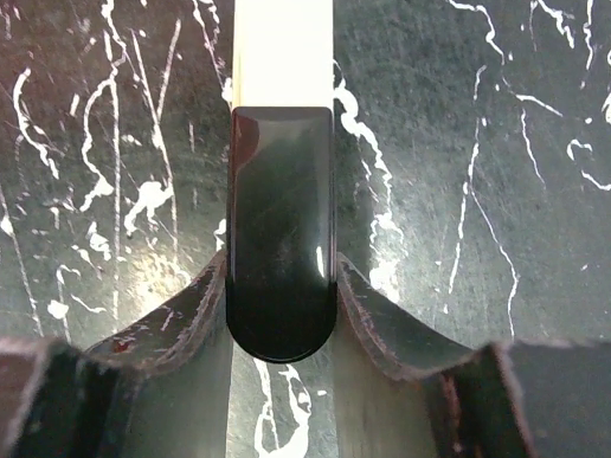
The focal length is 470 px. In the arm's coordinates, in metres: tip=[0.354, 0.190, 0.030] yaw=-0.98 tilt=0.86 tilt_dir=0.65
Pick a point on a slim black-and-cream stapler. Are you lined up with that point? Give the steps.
Slim black-and-cream stapler: pixel (281, 200)
Spot straight below the gripper: (283, 266)
Gap right in the picture ≈ 0.002 m
Gap up in the picture ≈ 0.021 m
Picture right, in the arm's axes = (cos(yaw), sin(yaw)) = (cos(-0.98), sin(-0.98)) = (0.557, -0.830)
Picture up, in the arm's axes = (-sin(yaw), cos(yaw)) = (0.830, 0.557)
Move = gap right × picture right + gap up × picture up = 0.002 × (0.557, -0.830) + 0.021 × (0.830, 0.557) = (0.019, 0.010) m
Target = tip + move = (0.354, 0.190) + (0.019, 0.010) = (0.373, 0.200) m
Length of the move = √(0.019² + 0.010²) = 0.021 m
Lined up (within 0.02 m)? 0.021 ≥ 0.02, so no
